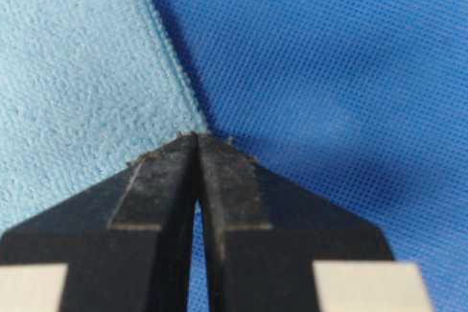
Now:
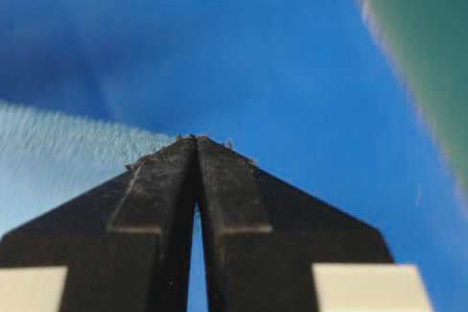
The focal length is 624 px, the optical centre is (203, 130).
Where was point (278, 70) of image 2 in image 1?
out of view
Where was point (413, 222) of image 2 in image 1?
out of view
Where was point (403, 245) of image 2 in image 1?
out of view
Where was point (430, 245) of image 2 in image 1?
out of view
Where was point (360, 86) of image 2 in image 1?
out of view
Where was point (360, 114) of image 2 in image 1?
out of view
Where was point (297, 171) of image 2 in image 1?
out of view
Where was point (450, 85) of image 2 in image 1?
out of view
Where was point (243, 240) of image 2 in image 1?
on the gripper
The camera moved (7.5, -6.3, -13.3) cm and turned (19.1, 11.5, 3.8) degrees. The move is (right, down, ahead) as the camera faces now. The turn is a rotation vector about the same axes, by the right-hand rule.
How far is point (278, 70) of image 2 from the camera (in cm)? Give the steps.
Same point in image 1: out of view, so can't triangulate
Depth ≈ 37.4 cm
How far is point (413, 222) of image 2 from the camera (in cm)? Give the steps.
Same point in image 1: out of view, so can't triangulate
Depth ≈ 36.1 cm
